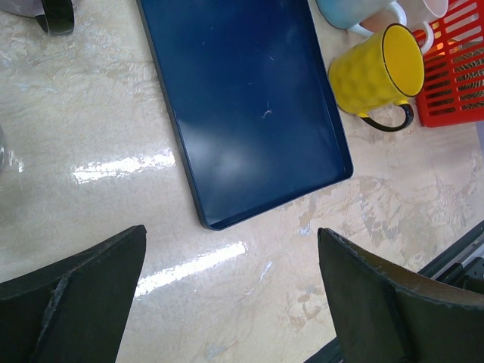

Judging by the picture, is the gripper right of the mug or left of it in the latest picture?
Left
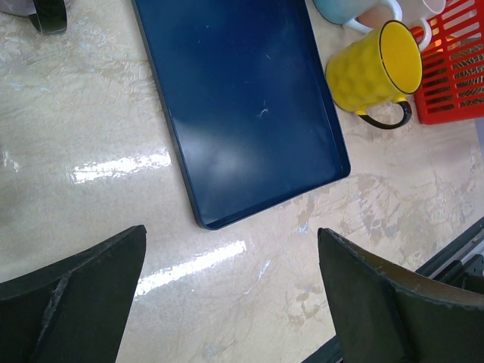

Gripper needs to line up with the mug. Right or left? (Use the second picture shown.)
Right
